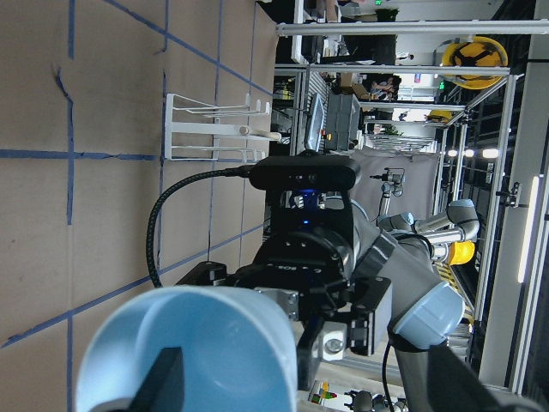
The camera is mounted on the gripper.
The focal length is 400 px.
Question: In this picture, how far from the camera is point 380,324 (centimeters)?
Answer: 22.4 cm

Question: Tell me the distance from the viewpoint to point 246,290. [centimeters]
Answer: 18.3 cm

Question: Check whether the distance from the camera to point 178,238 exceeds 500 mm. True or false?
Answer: True

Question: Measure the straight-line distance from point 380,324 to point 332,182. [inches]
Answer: 4.4 in

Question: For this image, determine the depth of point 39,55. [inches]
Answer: 19.7 in

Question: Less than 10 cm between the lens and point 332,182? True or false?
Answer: False

